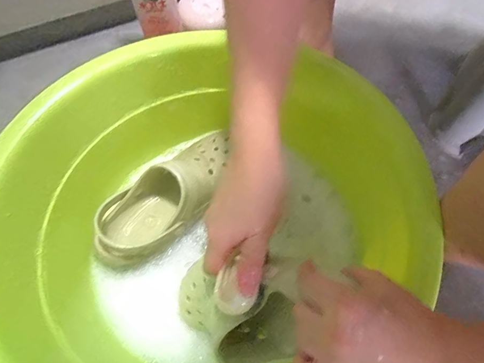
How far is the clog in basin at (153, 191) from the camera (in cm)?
46.8
